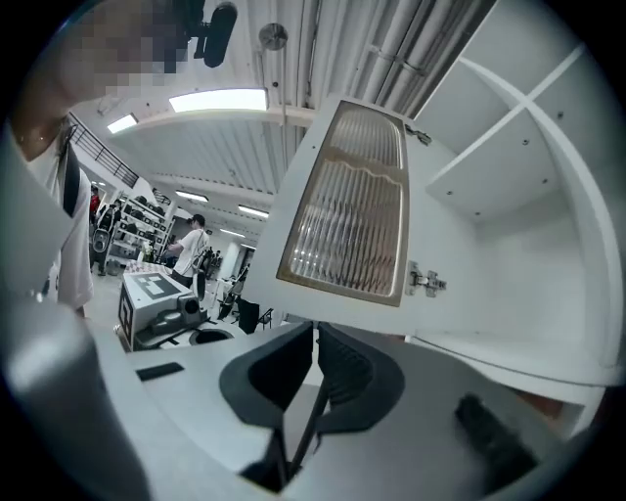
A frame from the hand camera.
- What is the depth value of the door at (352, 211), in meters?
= 0.26
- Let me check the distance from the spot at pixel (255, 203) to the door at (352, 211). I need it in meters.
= 3.48
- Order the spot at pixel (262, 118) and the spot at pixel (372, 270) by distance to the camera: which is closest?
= spot at pixel (372, 270)
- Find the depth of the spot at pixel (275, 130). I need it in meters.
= 1.53
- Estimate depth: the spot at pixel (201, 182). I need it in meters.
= 2.98
